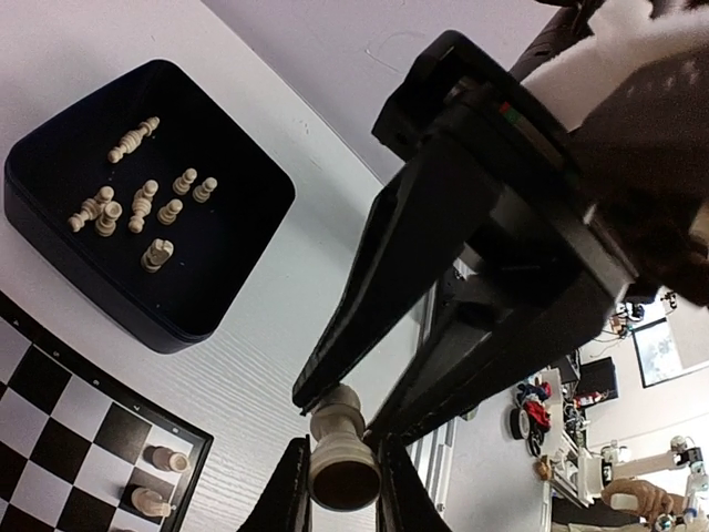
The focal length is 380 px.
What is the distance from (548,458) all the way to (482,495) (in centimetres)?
32.4

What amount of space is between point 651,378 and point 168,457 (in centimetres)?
514.2

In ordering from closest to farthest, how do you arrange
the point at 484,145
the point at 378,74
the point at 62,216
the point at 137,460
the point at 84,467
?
the point at 484,145 < the point at 84,467 < the point at 137,460 < the point at 62,216 < the point at 378,74

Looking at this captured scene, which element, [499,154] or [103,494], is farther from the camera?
[103,494]

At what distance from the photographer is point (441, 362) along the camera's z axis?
10.3 cm

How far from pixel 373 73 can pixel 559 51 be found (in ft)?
1.417

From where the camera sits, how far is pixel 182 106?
1.013 ft

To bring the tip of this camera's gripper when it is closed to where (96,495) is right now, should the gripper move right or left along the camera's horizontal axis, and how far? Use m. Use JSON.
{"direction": "left", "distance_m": 0.152}

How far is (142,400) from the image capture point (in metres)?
0.215

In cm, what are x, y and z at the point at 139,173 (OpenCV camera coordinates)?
(-17.7, -7.4, 28.7)

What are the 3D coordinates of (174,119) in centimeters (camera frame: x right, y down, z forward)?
(-16.3, -13.5, 32.0)

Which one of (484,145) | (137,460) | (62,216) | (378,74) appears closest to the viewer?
(484,145)

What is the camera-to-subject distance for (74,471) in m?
0.163

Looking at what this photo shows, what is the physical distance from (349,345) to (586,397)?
489.3cm

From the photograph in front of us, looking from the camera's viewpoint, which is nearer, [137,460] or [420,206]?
[420,206]

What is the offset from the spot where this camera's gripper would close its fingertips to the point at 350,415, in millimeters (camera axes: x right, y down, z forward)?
(2, -7, 12)

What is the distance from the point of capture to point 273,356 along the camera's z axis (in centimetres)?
32.6

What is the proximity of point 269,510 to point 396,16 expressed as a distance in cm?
53.2

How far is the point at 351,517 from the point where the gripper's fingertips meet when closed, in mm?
296

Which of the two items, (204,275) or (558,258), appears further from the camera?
(204,275)

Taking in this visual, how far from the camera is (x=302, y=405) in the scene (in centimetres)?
10.1

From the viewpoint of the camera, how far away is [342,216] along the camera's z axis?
0.478 metres

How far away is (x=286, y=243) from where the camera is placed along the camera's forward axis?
38.9 cm

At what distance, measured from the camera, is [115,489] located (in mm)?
176

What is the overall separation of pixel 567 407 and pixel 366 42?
14.093 feet

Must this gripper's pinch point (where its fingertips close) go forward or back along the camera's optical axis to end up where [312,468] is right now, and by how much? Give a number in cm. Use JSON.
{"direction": "back", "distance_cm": 1.7}

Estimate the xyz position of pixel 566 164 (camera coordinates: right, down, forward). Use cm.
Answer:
(5.7, -2.4, 8.3)
